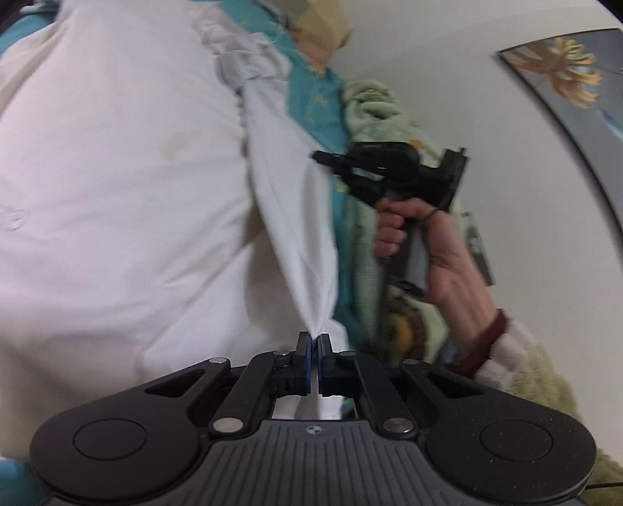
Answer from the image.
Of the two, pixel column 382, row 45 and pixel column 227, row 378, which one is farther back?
Pixel column 382, row 45
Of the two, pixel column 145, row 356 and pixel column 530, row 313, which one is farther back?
Pixel column 530, row 313
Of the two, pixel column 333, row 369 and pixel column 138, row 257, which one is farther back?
Pixel column 138, row 257
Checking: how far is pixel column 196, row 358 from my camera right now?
17.4 centimeters
